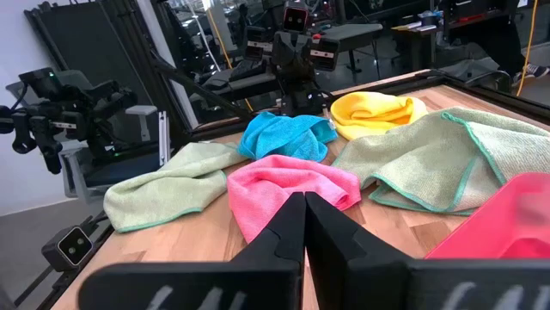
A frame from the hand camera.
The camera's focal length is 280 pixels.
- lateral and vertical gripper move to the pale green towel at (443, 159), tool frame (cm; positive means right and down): [21.1, 8.0]
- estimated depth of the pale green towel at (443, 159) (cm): 37.5
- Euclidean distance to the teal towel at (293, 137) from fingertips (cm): 42.7
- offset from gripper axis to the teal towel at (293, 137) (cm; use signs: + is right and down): [1.5, 9.7]
